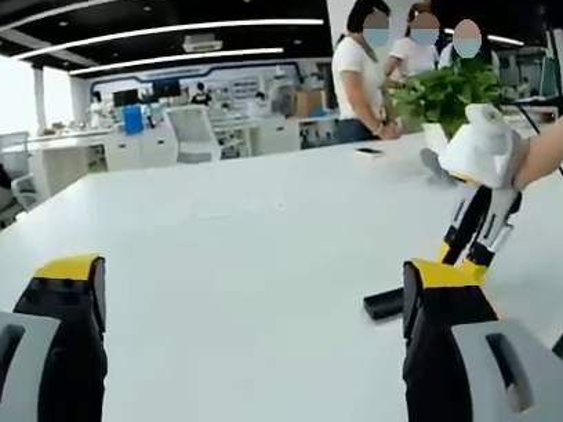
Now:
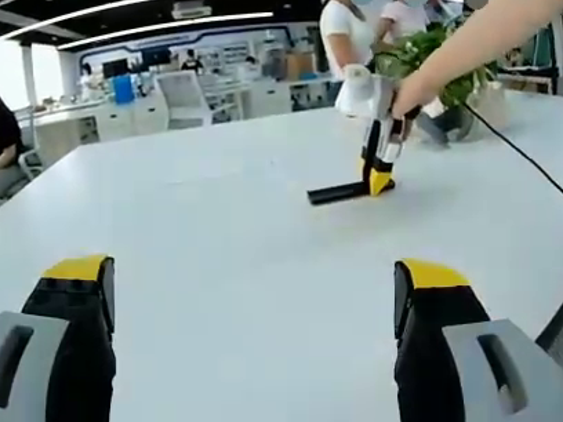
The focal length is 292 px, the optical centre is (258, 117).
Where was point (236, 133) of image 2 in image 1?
[246, 169]
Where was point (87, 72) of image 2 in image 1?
[97, 99]
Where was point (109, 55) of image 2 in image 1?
[120, 85]
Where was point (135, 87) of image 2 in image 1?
[145, 118]
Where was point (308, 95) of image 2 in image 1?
[317, 132]
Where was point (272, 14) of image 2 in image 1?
[282, 50]
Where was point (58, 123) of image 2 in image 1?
[66, 148]
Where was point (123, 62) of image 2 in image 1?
[133, 92]
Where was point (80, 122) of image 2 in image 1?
[89, 149]
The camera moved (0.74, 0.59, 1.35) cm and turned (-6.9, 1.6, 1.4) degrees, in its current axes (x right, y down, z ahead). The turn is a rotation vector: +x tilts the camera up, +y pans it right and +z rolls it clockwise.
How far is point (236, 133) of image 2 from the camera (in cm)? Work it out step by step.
In image 1: (246, 169)
Lens distortion: small
With the camera's turn undone = (246, 169) rotated by (6.9, -1.6, -1.4) degrees = (239, 134)
Parallax in x = 239 − 236 = 3 px, too small to triangulate
Estimated depth ≈ 100.4 cm
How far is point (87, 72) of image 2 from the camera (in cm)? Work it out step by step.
In image 1: (97, 99)
Lens distortion: too large to triangulate
Estimated depth ≈ 457.3 cm
